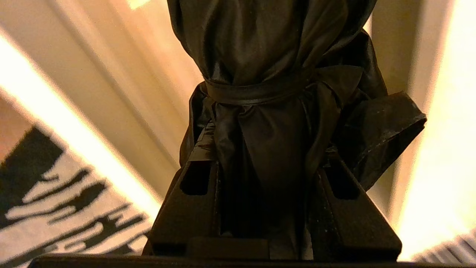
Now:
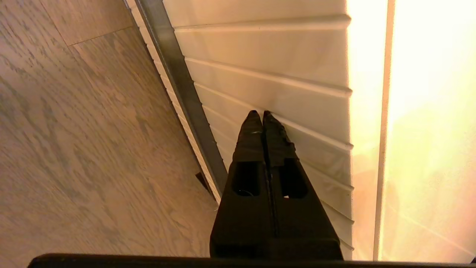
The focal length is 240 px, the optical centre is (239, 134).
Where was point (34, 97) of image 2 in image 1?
out of view
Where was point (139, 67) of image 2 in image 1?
out of view
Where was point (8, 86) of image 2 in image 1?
out of view
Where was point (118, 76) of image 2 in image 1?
out of view
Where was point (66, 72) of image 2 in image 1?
out of view
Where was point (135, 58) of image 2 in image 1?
out of view
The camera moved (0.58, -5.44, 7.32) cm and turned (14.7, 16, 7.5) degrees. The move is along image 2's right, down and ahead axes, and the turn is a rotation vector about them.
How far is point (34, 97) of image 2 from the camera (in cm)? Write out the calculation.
Same point in image 1: out of view, so can't triangulate
Depth ≈ 36.4 cm
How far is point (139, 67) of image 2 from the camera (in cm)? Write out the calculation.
Same point in image 1: out of view, so can't triangulate
Depth ≈ 44.1 cm
